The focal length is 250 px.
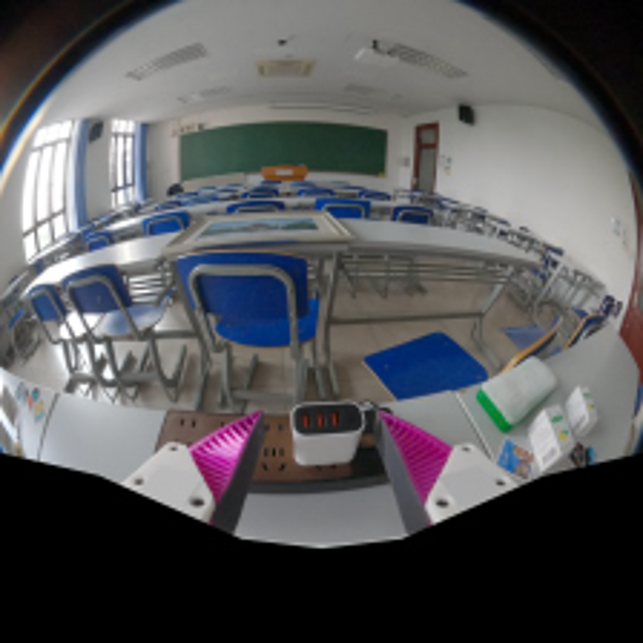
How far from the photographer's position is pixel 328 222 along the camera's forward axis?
955 mm

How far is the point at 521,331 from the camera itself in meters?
1.006

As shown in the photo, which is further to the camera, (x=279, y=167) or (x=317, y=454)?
(x=279, y=167)

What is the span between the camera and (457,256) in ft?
2.836

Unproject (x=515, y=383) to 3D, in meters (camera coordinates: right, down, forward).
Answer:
(0.248, 0.080, 0.242)

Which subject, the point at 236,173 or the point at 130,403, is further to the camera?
the point at 236,173

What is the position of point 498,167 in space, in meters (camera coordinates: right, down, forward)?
(3.017, -2.617, 2.826)

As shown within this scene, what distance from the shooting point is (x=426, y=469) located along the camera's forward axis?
87mm

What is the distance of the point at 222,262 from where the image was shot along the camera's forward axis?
59.5cm

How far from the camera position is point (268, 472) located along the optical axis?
169 mm

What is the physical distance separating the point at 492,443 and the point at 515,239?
11.187ft

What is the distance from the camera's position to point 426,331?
5.715ft

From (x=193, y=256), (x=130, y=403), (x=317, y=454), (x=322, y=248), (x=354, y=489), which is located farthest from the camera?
(x=130, y=403)

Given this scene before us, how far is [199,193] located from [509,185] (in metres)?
4.736

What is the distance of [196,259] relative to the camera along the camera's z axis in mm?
597

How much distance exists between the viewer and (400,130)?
5.257m

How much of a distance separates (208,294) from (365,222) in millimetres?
745

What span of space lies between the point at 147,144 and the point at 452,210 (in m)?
7.513

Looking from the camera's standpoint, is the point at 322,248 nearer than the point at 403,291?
Yes

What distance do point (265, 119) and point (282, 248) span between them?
6.384 m

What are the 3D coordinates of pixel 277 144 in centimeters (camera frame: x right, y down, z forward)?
(-113.6, -444.3, 513.8)

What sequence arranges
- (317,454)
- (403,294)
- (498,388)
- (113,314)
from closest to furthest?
(317,454), (498,388), (113,314), (403,294)

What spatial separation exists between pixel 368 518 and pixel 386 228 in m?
1.021
